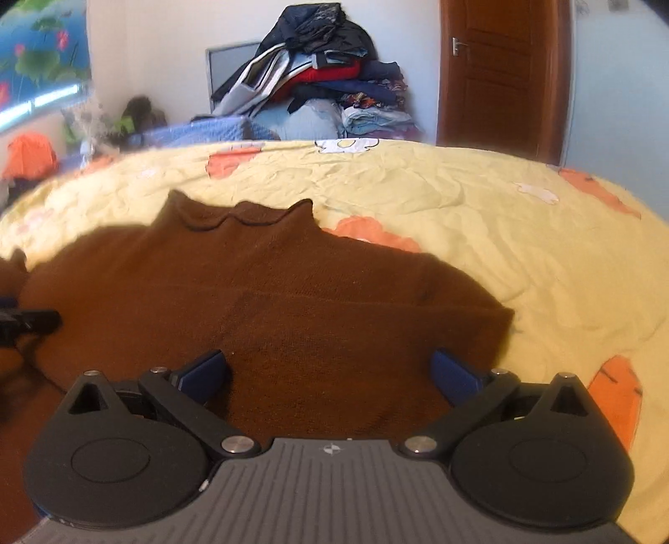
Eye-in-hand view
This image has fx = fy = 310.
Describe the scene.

A brown piece of clothing lies on a yellow patterned bedspread, with the gripper's jaws in front of it. Behind it are a messy pile of clothes, a closed door and pale walls. A blue picture with pink flowers and green leaves is at the upper left.

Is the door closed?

Yes, the door appears to be closed.

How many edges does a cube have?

Twelve edges

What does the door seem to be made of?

Wood

whether point column 259, row 120 is farther from the viewer than the point at column 271, row 301

Yes

What's the z-distance of the brown door at column 501, row 70 from the camera? Round it.

The camera is 56 in from the brown door at column 501, row 70.

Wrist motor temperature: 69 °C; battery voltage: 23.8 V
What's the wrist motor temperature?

The wrist motor temperature is 69 °C.

